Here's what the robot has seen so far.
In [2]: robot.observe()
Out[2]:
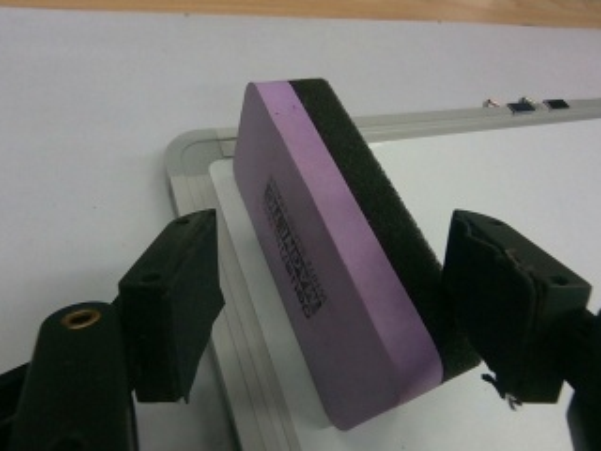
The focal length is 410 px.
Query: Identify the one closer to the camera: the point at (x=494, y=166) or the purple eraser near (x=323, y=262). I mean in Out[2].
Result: the purple eraser near (x=323, y=262)
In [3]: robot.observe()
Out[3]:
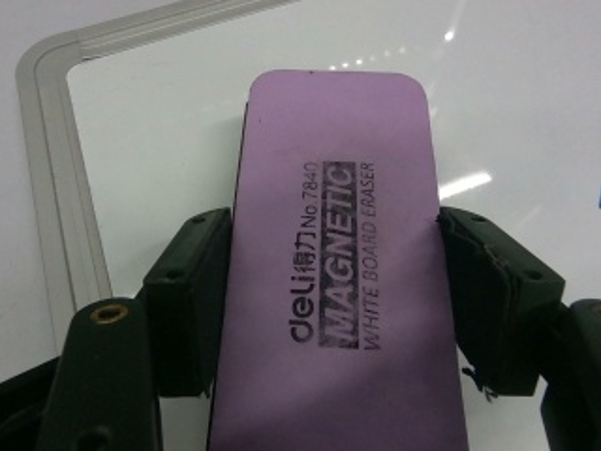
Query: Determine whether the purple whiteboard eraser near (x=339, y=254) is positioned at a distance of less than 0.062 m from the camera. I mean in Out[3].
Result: no
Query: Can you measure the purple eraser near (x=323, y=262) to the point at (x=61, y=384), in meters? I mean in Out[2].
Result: about 0.071 m
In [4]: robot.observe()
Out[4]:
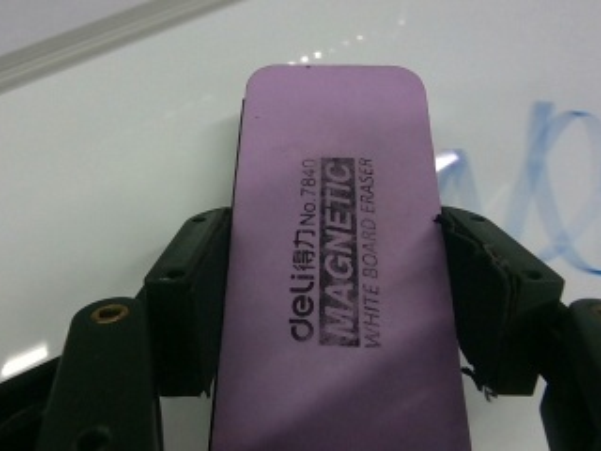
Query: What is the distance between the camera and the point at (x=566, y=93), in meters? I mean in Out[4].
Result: about 0.148 m
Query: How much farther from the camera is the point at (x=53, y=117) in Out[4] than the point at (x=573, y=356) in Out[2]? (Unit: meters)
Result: 0.077 m
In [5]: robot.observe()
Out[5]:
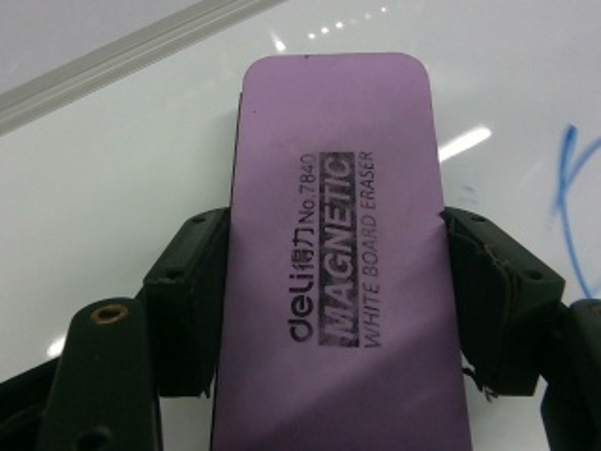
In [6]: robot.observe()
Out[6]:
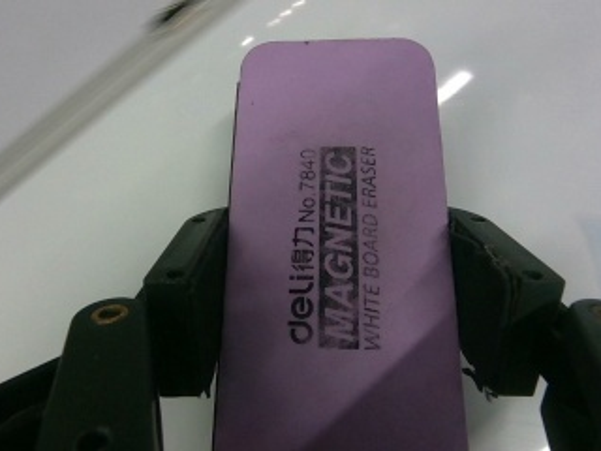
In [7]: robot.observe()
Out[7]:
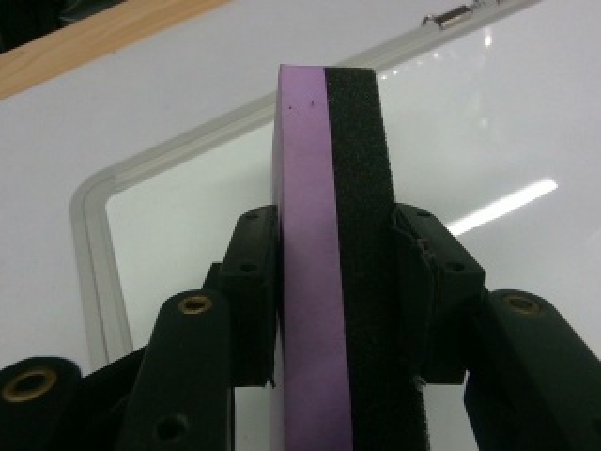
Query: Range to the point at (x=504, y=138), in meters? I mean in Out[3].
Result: about 0.143 m
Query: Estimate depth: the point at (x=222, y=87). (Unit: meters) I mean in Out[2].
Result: about 0.220 m
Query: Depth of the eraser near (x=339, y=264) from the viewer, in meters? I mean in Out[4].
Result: about 0.084 m
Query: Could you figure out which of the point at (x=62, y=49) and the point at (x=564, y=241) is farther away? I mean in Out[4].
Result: the point at (x=62, y=49)
